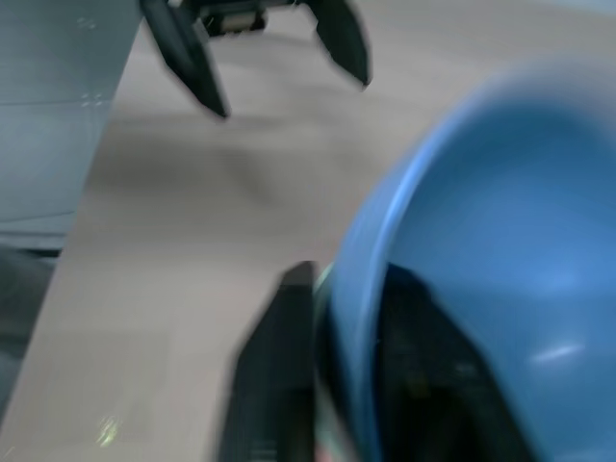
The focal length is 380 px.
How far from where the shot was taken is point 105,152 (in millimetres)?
279

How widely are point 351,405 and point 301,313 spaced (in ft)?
0.057

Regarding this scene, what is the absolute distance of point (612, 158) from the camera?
114mm

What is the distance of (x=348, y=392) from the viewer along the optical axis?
0.064 m

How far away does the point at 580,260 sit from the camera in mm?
134

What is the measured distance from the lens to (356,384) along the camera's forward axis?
0.063 m

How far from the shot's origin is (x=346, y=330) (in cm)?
6.8

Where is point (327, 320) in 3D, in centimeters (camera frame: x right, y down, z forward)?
(0.5, 1.8, 7.4)

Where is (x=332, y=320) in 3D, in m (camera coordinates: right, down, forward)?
(0.006, 0.017, 0.073)

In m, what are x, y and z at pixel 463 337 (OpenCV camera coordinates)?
(0.028, 0.018, 0.065)

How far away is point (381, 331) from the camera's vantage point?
0.064 m

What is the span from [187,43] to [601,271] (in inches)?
7.56

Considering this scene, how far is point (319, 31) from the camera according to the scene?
0.764ft

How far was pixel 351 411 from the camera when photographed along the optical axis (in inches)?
2.50
